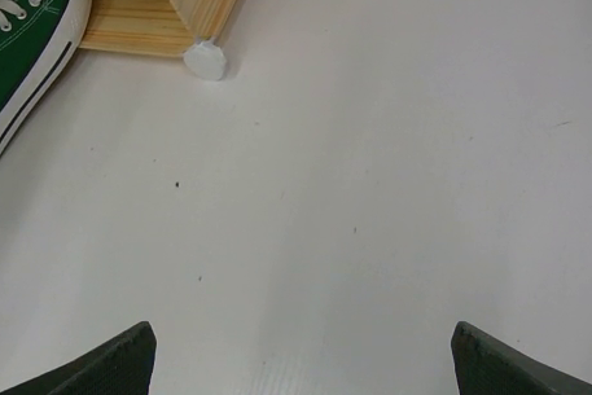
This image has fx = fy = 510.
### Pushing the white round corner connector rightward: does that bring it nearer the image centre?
Yes

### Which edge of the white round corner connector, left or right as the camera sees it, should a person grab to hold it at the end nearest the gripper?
Right

